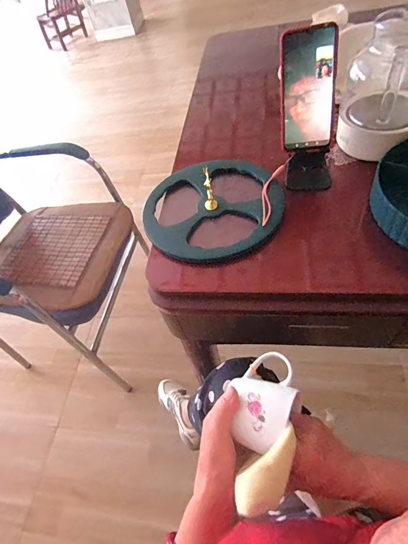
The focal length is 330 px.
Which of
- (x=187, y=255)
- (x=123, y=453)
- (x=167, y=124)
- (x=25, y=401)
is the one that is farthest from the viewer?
(x=167, y=124)

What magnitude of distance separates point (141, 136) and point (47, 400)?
174.9cm

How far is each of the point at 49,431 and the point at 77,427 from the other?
0.101 metres

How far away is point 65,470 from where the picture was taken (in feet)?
3.514

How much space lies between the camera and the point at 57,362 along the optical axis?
1.305 metres

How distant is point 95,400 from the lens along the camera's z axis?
1201mm

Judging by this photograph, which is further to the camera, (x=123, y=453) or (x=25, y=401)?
(x=25, y=401)

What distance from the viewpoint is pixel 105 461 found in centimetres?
107.7

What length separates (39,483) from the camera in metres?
1.050

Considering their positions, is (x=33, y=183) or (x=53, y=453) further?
(x=33, y=183)

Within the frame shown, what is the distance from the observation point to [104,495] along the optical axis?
1.022 m

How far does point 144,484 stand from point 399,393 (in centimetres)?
84.9

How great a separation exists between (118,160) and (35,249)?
132.3 centimetres

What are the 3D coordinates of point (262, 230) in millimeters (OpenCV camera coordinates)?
(94, -67, 539)

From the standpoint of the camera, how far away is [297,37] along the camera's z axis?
47.0 centimetres

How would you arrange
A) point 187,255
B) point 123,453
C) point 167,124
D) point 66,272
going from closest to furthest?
1. point 187,255
2. point 66,272
3. point 123,453
4. point 167,124

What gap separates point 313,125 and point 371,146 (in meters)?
0.127

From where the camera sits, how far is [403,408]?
3.425 feet

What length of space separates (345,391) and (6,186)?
141.5 centimetres

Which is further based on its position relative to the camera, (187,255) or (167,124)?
(167,124)

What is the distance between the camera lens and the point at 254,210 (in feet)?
1.817

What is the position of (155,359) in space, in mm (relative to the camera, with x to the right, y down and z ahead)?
(-198, 355, 1348)

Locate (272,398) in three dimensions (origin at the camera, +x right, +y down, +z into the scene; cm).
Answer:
(7.7, 14.2, 37.5)
